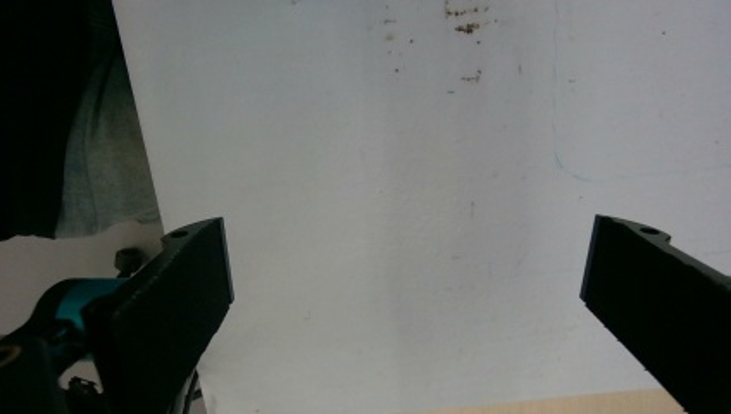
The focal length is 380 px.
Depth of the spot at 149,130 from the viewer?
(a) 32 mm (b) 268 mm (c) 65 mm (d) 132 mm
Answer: b
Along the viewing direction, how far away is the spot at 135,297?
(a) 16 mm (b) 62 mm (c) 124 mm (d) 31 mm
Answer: b
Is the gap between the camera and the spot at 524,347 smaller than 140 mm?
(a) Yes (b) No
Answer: b
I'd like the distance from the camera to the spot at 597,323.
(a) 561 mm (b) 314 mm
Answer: b
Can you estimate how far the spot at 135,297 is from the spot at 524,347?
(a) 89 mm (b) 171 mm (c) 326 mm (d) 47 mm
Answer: c
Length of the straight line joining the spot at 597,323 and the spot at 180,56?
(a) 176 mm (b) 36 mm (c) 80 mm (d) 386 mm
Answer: d
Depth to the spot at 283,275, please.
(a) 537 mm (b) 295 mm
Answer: b
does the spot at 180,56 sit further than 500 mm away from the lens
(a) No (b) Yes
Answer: a
